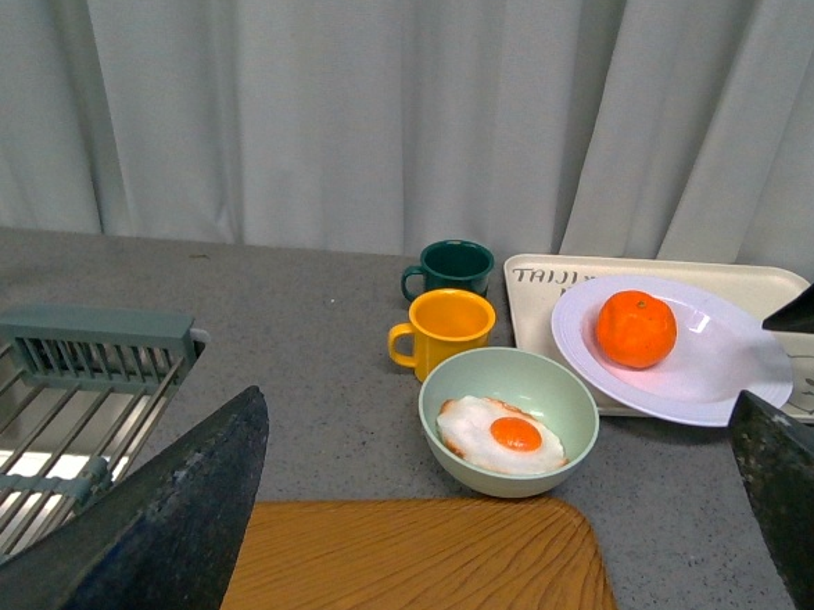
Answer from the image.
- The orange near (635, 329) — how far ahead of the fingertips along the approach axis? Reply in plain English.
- Looks like 35.4 centimeters.
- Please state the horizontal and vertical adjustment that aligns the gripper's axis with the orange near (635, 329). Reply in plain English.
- It's 16.9 centimeters right and 20.8 centimeters down in the gripper's frame.
